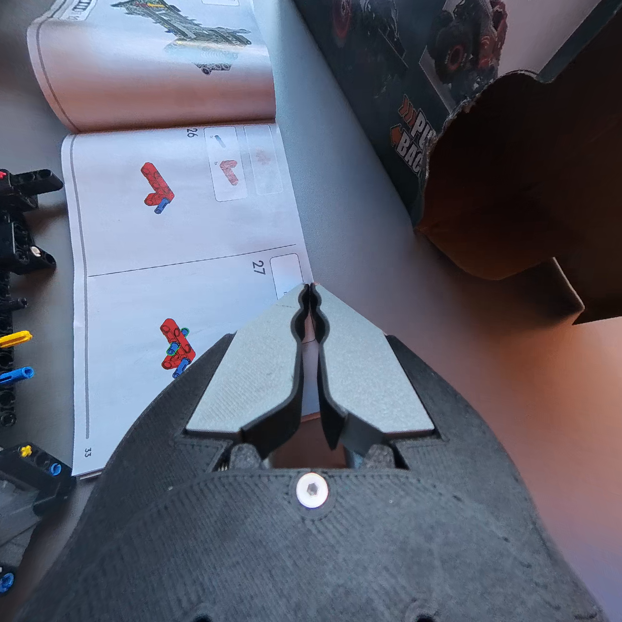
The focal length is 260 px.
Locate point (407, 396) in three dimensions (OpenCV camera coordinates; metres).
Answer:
(0.027, 0.024, 0.074)

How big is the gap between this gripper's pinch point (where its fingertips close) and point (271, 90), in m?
0.128

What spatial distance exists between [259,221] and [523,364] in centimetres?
18.3

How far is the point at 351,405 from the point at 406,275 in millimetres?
117

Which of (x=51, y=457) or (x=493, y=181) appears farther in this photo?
(x=493, y=181)

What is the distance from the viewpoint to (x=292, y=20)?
0.692 ft

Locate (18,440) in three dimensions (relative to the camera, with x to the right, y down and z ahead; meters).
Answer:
(-0.134, 0.059, 0.119)

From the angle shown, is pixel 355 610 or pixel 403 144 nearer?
pixel 355 610

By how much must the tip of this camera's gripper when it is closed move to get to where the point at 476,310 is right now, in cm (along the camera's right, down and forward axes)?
(10.5, 1.4, 1.2)

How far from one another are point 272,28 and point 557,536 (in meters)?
0.383

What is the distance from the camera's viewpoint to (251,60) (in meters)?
0.159

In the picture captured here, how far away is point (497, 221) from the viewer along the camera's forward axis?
0.576 ft

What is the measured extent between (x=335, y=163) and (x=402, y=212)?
0.058 meters

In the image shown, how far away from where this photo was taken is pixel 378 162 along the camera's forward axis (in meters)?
0.185

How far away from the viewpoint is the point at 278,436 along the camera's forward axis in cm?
7.1

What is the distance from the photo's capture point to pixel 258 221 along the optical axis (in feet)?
0.527

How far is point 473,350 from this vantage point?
0.158m

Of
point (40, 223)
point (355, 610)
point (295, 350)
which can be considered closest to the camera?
point (355, 610)

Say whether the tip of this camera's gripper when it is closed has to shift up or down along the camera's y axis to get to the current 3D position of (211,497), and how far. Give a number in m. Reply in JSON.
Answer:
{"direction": "down", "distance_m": 0.049}

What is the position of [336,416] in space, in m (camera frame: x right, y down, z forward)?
(0.007, 0.029, 0.071)

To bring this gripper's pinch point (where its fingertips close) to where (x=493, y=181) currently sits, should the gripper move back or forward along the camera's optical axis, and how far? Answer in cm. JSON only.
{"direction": "forward", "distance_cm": 2.7}

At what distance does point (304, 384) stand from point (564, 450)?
0.503ft

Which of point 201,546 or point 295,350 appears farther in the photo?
point 295,350

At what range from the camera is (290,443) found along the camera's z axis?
0.438ft

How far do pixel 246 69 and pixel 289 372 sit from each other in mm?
185

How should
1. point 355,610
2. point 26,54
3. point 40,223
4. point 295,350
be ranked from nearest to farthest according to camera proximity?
point 355,610, point 295,350, point 40,223, point 26,54

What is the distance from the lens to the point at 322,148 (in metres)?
0.183
